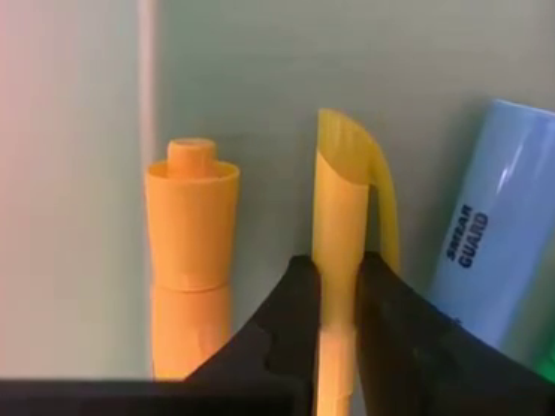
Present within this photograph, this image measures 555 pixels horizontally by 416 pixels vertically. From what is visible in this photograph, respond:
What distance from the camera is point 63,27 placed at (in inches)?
3.46

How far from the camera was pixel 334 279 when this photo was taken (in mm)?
97

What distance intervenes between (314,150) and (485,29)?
0.038 meters

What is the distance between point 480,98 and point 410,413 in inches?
2.33

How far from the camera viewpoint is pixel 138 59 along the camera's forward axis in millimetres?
89

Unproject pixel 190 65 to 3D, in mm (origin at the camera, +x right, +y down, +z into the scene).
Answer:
(-16, -26, 89)

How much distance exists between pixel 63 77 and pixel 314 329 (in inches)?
2.56

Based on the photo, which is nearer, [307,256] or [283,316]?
[283,316]

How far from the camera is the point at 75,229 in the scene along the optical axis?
0.100m

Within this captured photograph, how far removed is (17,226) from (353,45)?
77mm

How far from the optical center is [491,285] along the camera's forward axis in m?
0.087

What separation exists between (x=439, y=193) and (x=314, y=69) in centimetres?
3.6

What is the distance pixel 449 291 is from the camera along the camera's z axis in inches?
3.59

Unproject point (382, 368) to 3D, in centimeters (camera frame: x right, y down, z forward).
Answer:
(1.8, 2.7, 8.0)

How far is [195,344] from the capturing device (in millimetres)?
98

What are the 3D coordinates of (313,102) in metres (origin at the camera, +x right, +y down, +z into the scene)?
(0.007, -0.020, 0.091)

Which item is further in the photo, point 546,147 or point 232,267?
point 232,267

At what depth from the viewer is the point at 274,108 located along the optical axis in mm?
91

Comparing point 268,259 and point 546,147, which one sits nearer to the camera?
point 546,147

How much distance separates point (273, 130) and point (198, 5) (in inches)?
1.02

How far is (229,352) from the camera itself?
0.215 ft
